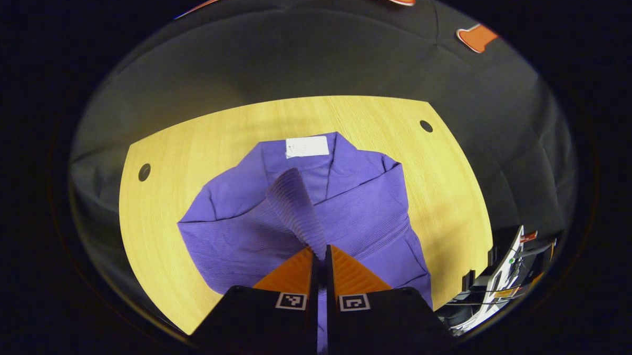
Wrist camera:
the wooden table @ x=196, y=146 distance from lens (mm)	331
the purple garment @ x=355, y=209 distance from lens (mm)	265
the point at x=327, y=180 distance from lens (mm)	286
